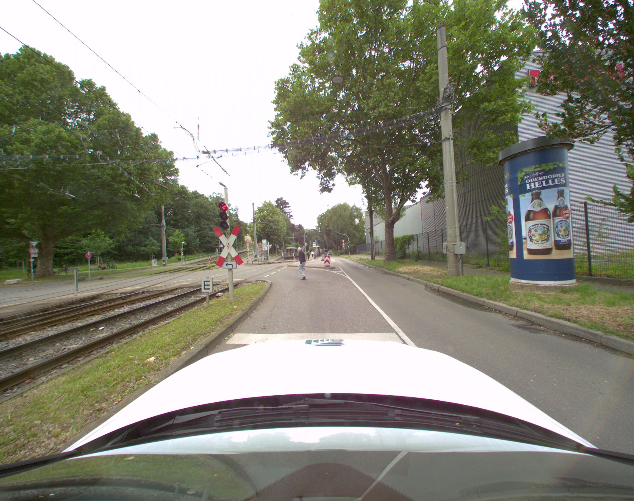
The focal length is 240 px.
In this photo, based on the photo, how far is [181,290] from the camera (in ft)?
40.7

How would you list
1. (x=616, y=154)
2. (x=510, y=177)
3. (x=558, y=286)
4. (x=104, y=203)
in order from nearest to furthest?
(x=616, y=154) < (x=558, y=286) < (x=510, y=177) < (x=104, y=203)

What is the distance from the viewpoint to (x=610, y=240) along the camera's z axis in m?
13.9

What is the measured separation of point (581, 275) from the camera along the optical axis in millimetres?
8297

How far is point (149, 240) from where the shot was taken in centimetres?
5452

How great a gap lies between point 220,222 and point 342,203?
129 ft

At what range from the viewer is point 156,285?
14.2 m

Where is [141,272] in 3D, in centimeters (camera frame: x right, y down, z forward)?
(-2456, 313, 3248)

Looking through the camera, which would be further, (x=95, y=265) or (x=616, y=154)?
(x=95, y=265)

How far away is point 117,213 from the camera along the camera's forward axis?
95.6 ft

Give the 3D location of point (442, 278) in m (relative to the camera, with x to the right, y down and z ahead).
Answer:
(5.02, 1.22, 9.82)

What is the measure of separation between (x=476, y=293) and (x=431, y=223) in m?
21.0

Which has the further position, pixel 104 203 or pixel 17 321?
pixel 104 203

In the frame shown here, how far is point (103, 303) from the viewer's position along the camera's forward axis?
9703 millimetres

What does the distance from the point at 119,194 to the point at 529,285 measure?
31.0 meters

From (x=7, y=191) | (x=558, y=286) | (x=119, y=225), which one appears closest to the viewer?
(x=558, y=286)

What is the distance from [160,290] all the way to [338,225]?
5919 cm

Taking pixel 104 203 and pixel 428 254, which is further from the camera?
pixel 104 203

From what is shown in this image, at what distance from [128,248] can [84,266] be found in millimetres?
11570

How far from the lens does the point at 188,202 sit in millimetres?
64185

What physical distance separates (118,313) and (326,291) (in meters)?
6.82

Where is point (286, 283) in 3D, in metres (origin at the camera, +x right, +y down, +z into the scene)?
(-1.69, 1.64, 11.60)

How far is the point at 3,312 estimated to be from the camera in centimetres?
834
